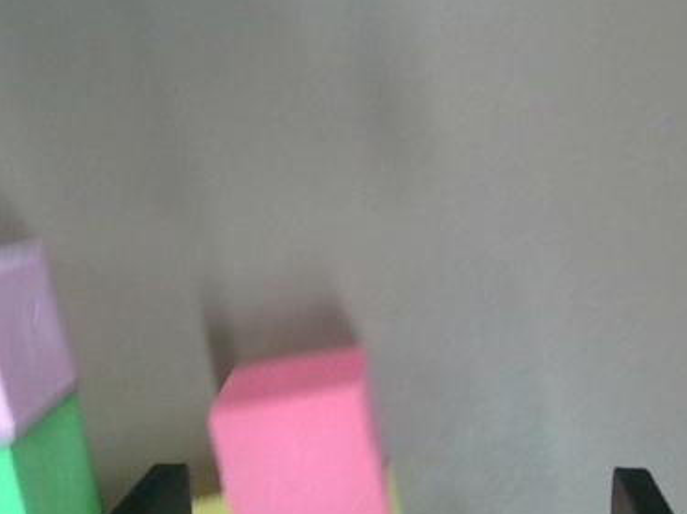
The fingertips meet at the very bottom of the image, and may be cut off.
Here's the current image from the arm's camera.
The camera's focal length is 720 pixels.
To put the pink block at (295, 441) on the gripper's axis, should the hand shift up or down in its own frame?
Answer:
Move down.
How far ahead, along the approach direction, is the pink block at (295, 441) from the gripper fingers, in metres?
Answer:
Approximately 0.101 metres.
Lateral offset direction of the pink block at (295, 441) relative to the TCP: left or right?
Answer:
Confirmed: left.
